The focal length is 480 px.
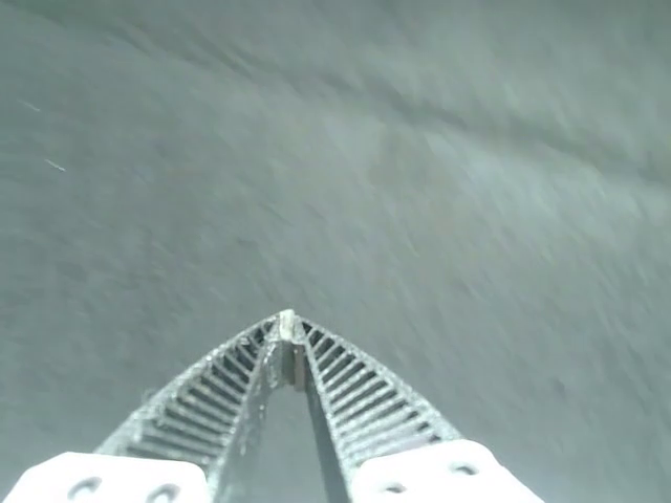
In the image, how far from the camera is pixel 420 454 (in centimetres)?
7.8
